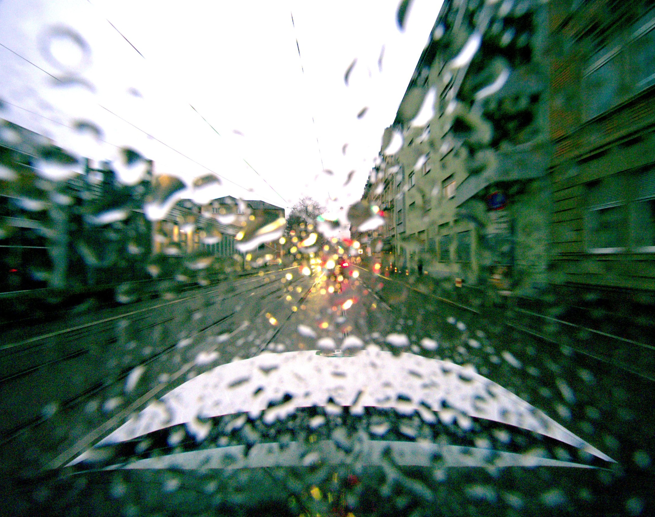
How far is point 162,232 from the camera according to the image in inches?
734

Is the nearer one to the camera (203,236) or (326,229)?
(203,236)

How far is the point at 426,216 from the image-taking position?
1832cm

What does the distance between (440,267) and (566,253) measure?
898cm

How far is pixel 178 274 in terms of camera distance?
20504mm

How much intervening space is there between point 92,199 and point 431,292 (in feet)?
58.4

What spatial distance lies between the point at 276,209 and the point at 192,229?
40117 millimetres

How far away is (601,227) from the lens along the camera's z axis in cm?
688

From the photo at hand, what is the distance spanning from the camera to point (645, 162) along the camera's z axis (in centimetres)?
539

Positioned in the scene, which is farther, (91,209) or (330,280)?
(330,280)

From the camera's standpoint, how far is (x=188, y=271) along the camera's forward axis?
22.0 m

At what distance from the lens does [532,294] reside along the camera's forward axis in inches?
335

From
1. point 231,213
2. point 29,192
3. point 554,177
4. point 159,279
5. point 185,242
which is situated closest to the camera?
point 554,177

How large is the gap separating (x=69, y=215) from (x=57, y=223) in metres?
0.72

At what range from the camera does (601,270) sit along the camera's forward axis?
631cm

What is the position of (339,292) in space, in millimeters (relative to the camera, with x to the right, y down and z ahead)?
(570, 2733, 18913)

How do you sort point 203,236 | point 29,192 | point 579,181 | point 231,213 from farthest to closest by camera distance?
point 231,213 → point 203,236 → point 29,192 → point 579,181

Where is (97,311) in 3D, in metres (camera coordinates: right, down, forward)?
(-7.70, 1.76, 8.03)

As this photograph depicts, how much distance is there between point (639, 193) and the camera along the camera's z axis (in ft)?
18.5

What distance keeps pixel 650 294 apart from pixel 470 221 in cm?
399

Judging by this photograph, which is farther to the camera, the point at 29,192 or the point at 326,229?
the point at 326,229

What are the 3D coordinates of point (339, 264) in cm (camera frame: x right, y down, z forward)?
(58, 55, 1898)

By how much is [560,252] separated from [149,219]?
22.3m
